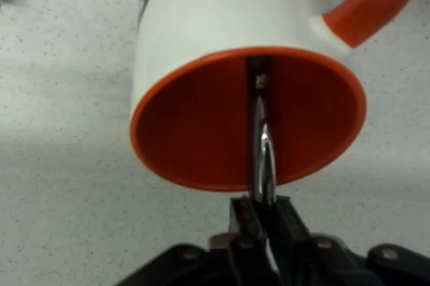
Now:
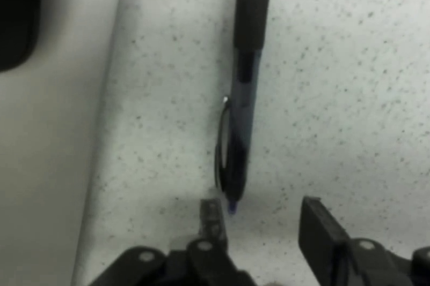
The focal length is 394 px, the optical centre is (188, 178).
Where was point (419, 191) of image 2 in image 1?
out of view
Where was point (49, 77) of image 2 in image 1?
out of view
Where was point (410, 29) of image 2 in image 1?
out of view
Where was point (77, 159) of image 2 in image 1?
out of view
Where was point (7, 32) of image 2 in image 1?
out of view
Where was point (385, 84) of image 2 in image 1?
out of view
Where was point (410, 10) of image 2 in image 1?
out of view
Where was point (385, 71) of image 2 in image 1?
out of view
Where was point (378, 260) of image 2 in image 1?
on the gripper
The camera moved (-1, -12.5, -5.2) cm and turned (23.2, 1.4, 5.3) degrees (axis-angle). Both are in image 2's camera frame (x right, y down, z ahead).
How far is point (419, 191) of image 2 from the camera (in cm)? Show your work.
Same point in image 1: out of view, so can't triangulate
Depth by eye: about 20.8 cm
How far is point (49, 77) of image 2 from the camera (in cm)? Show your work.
Same point in image 1: out of view, so can't triangulate
Depth by eye: about 13.6 cm
